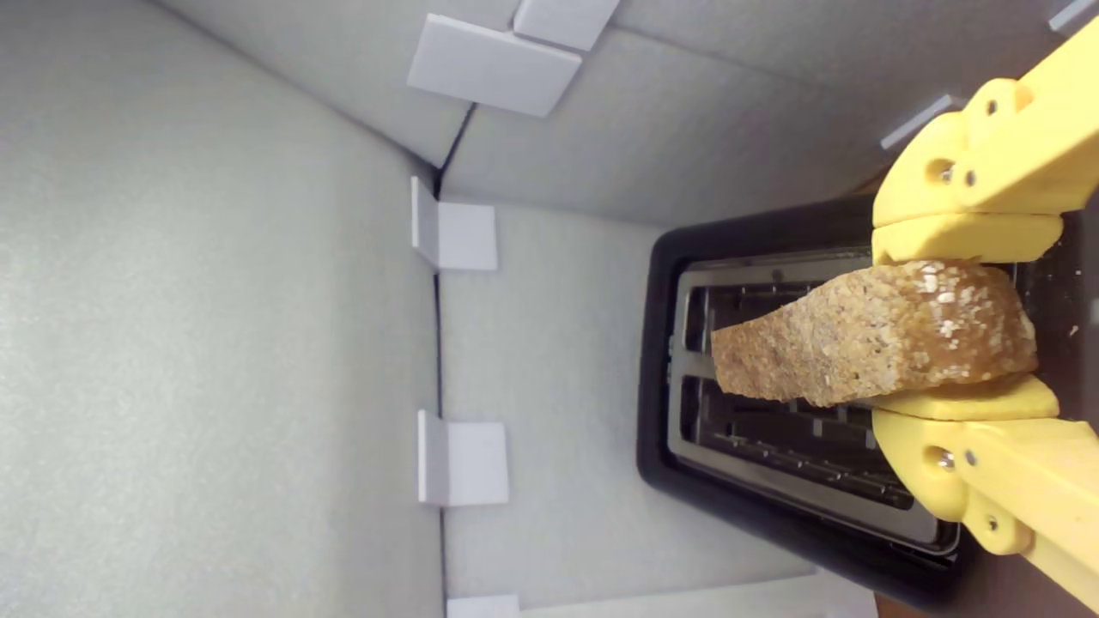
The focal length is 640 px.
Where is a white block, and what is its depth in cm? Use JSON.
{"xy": [478, 65], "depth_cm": 49.6}
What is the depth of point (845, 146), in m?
0.654
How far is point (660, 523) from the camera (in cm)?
62.4
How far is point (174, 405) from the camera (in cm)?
34.7
